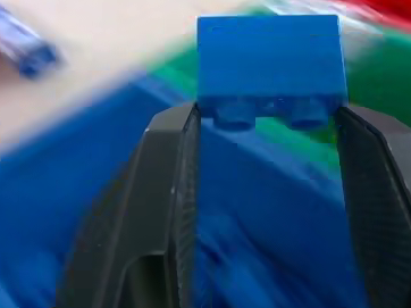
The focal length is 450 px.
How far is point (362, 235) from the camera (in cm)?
7.7
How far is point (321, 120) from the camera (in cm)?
9.9
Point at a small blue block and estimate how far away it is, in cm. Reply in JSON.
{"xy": [273, 71], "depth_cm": 9.6}
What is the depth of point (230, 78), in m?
0.096
